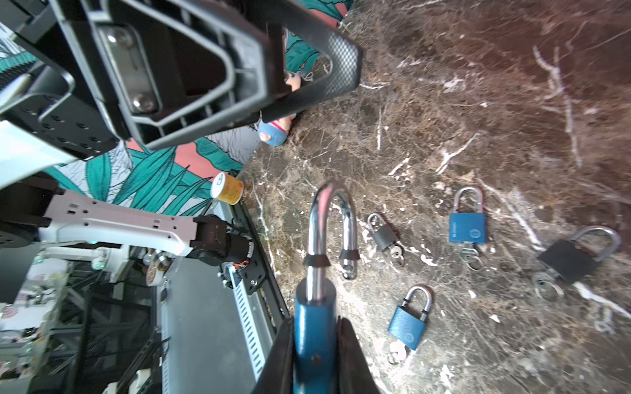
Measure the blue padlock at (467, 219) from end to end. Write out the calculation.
True size ~ 7.3 cm
Endpoints: (467, 186), (467, 242)
Size in pixels = 242 - 186 = 56 px
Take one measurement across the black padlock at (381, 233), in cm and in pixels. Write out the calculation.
True size ~ 6.1 cm
Endpoints: (368, 215), (390, 245)
Size in pixels = sqrt((390 - 368)**2 + (245 - 215)**2) = 37 px
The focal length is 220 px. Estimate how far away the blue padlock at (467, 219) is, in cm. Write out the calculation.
Distance from the camera = focal length * true size / size in pixels = 220 * 7.3 / 56 = 28.7 cm
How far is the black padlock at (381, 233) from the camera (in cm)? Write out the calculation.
Distance from the camera = focal length * true size / size in pixels = 220 * 6.1 / 37 = 36.3 cm
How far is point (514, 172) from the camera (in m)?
0.269
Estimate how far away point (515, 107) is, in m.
0.287
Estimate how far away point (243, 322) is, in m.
0.495
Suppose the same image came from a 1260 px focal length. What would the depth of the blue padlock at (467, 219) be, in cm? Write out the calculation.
Distance from the camera = focal length * true size / size in pixels = 1260 * 7.3 / 56 = 164.2 cm
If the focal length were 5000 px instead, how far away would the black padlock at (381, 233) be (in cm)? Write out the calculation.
Distance from the camera = focal length * true size / size in pixels = 5000 * 6.1 / 37 = 824.3 cm
